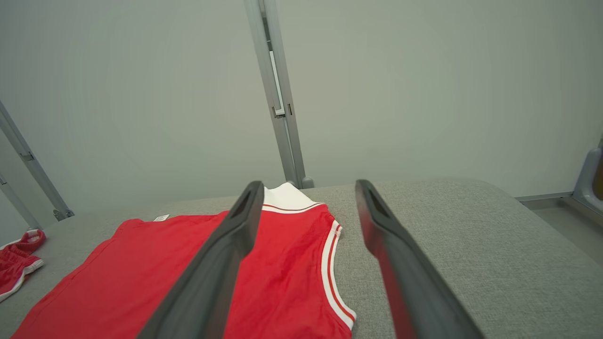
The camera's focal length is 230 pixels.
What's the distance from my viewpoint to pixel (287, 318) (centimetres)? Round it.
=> Roughly 24 centimetres.
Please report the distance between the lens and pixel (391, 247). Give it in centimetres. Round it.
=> That's 7 centimetres.
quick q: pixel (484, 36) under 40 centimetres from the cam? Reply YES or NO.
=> NO.
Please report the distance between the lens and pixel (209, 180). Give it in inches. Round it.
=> I'd estimate 30 inches.
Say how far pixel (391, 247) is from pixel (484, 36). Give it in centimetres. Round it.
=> ~73 centimetres
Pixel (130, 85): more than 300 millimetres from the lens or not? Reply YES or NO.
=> YES.
